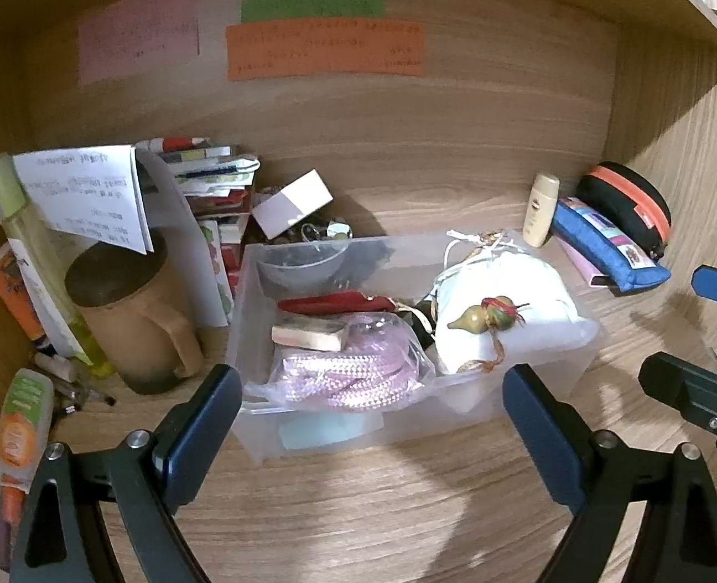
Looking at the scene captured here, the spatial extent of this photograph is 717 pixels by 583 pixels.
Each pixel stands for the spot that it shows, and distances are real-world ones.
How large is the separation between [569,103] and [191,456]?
523 mm

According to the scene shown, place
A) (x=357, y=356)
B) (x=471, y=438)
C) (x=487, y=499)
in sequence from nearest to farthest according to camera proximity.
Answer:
(x=357, y=356) → (x=487, y=499) → (x=471, y=438)

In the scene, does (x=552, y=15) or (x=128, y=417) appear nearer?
(x=128, y=417)

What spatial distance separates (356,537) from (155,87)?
16.55 inches

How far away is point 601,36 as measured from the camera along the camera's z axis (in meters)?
0.283

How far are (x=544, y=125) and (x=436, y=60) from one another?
180 millimetres

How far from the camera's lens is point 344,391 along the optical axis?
0.151 m

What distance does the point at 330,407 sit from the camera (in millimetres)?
152

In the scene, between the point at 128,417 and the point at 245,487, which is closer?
the point at 245,487

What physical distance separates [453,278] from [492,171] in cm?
25.9

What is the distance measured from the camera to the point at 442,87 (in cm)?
32.1

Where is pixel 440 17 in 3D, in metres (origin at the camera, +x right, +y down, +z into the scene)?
(0.085, -0.291, 0.268)

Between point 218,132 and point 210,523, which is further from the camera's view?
point 218,132

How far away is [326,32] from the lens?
0.868 ft

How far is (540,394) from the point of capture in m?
0.087

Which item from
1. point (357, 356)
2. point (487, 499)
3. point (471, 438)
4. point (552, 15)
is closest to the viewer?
point (357, 356)

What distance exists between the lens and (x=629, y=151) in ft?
1.131

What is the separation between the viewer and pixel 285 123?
31.8cm

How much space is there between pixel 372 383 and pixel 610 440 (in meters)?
0.106

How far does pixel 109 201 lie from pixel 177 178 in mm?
95

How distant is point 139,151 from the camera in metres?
0.150

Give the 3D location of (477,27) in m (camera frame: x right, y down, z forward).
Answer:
(0.132, -0.294, 0.279)

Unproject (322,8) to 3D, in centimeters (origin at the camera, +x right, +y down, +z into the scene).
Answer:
(-3.9, -27.6, 24.7)
